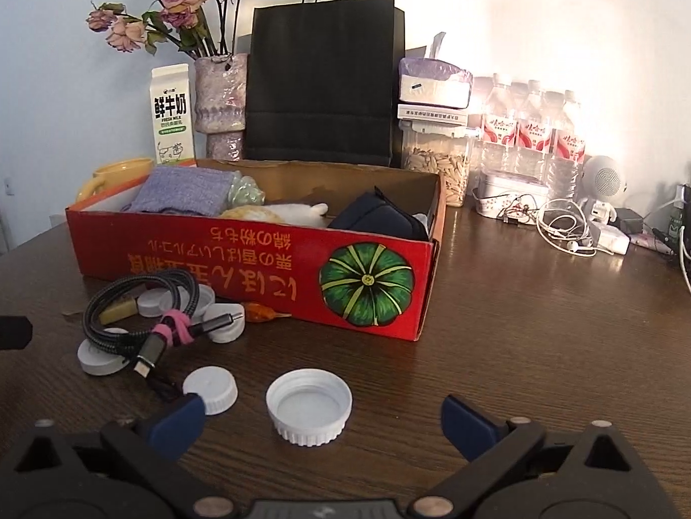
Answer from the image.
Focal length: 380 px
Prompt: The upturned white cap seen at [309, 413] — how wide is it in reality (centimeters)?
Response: 4.2 cm

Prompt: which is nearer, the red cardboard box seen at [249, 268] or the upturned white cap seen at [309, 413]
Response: Looks like the upturned white cap.

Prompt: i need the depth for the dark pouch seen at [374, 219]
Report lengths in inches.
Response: Maybe 11.2 in.

